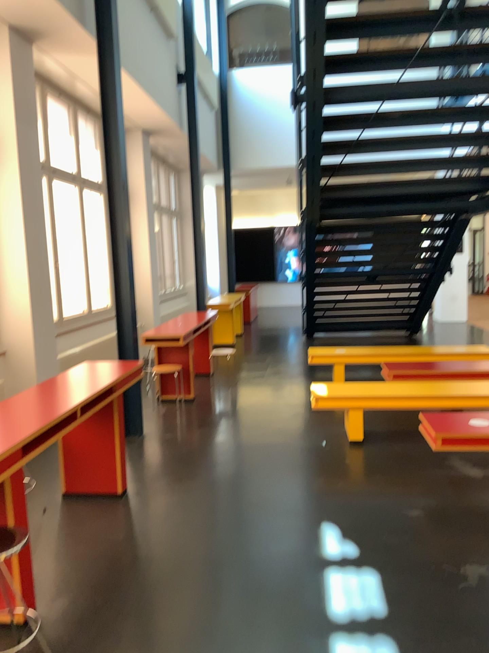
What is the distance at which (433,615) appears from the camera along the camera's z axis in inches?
99.1

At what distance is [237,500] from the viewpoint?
3.76m

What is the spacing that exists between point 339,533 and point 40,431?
1.84 meters

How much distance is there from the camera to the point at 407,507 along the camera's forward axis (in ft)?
11.7

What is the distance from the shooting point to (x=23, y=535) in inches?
103

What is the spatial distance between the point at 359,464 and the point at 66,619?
2470mm

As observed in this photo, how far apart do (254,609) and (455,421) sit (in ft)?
7.35

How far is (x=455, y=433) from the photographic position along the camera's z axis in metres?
4.03

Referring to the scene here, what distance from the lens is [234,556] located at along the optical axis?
305 centimetres

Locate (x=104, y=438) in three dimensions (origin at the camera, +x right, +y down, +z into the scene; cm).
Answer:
(-100, 86, 392)

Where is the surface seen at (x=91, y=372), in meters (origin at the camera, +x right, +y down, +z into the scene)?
(-1.01, 0.35, 3.61)

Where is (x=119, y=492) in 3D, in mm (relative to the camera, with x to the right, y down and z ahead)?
(-893, 1247, 3916)

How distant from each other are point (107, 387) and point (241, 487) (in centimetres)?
126

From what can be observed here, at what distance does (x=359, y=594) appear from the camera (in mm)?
2684

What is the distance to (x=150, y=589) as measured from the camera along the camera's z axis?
2773 mm

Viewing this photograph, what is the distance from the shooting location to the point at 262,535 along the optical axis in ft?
10.7
